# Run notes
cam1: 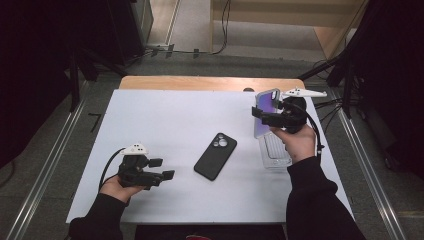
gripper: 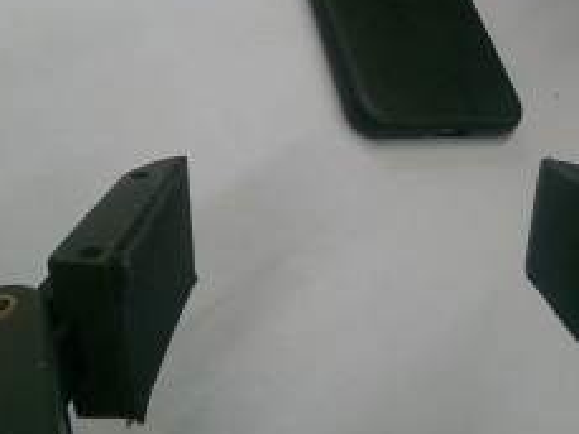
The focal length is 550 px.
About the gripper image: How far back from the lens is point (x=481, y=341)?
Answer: ~6.9in
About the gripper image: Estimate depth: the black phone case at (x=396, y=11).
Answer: ~8.5in
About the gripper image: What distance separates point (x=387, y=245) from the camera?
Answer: ~7.1in
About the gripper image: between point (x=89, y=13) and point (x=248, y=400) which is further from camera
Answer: point (x=89, y=13)
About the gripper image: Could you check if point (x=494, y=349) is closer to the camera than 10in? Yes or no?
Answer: yes
